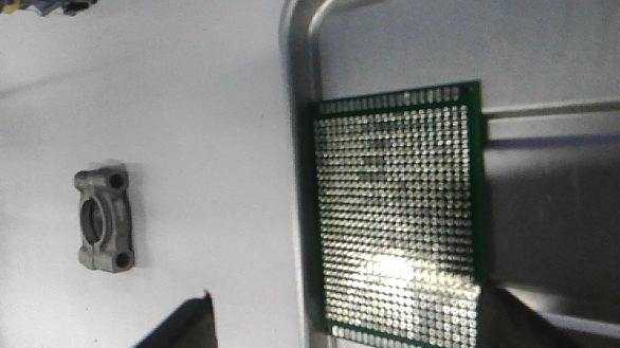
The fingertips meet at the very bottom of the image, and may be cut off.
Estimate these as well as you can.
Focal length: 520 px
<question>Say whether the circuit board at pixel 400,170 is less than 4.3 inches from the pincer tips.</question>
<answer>Yep</answer>
